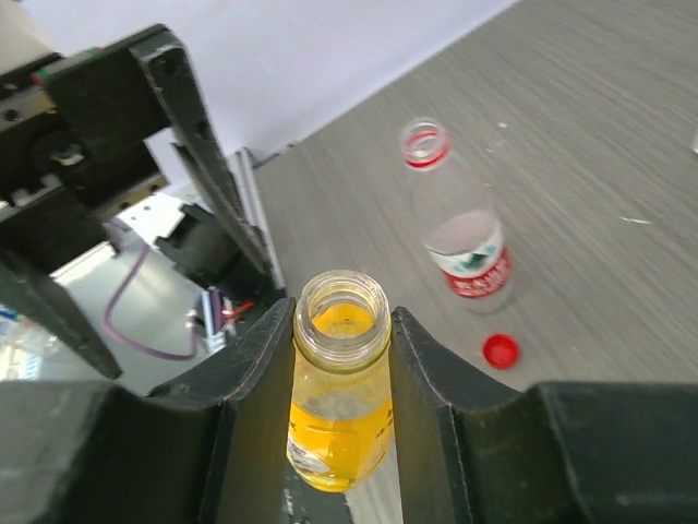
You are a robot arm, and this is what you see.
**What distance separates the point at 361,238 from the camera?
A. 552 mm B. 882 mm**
A.

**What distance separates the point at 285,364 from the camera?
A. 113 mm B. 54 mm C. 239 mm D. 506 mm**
A.

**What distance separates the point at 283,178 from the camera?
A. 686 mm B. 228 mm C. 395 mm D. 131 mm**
A.

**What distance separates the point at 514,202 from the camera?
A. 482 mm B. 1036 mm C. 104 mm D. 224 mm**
A.

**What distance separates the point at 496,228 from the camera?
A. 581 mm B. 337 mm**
B.

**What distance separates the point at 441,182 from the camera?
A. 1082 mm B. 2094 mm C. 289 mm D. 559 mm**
C.

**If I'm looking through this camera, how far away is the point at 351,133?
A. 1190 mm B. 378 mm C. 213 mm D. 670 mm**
D.

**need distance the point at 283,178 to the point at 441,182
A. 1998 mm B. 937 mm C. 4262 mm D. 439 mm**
D.

